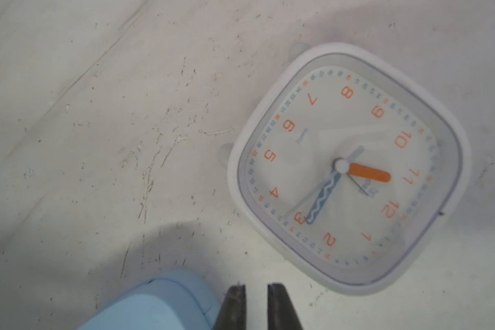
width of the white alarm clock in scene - 0.087 m
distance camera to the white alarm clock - 0.129 m
